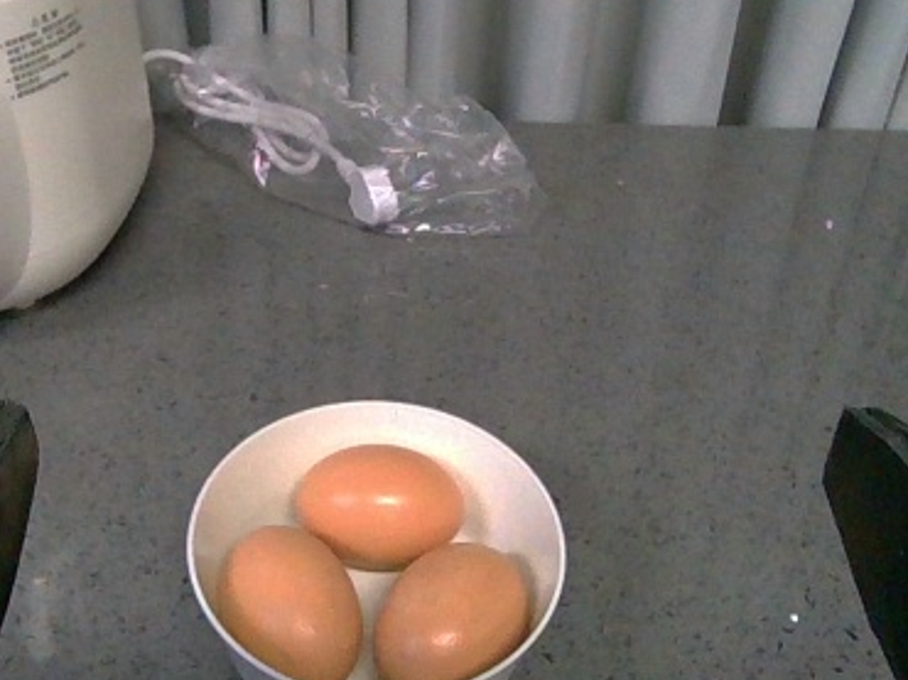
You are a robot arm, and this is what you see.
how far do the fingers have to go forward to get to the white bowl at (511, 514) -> 15.9 centimetres
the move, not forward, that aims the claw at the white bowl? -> Right by 5.1 centimetres and down by 18.3 centimetres
